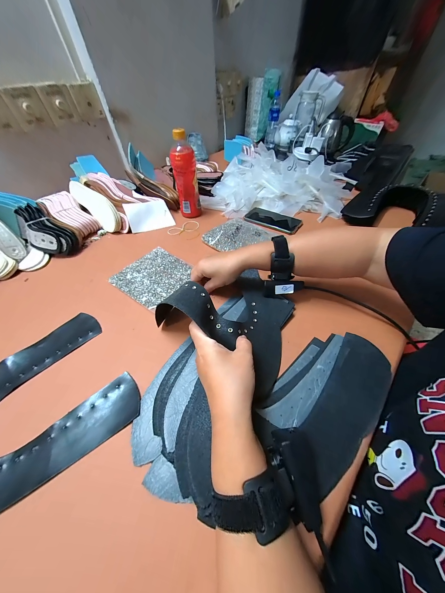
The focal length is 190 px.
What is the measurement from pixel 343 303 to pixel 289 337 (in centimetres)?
13.7

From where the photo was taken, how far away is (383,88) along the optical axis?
3.382ft

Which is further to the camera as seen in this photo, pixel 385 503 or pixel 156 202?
pixel 156 202

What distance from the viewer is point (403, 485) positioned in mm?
189

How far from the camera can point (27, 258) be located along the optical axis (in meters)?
0.47

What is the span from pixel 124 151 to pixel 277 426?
3.287ft

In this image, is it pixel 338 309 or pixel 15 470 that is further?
pixel 338 309

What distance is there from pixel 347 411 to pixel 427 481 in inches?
2.95

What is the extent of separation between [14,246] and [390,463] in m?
0.79

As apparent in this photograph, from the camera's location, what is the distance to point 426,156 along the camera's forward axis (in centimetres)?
170.2

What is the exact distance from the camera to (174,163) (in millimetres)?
480

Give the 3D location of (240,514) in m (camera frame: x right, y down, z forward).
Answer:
(0.013, 0.166, 0.146)

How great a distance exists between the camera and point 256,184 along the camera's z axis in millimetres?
618

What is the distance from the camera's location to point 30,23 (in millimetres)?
494

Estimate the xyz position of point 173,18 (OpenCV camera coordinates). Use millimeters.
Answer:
(-183, -1042, 716)

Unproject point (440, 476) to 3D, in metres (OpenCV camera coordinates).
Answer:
(0.196, 0.162, 0.172)

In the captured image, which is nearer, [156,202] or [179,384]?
[179,384]

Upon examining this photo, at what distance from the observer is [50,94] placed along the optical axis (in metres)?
0.55

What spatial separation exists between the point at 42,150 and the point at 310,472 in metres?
0.96

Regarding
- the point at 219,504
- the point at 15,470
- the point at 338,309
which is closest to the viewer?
the point at 219,504

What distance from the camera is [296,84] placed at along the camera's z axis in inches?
46.23

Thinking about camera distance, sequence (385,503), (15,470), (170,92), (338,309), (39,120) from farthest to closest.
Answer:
(170,92) → (39,120) → (338,309) → (15,470) → (385,503)

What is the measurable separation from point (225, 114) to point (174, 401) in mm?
1264
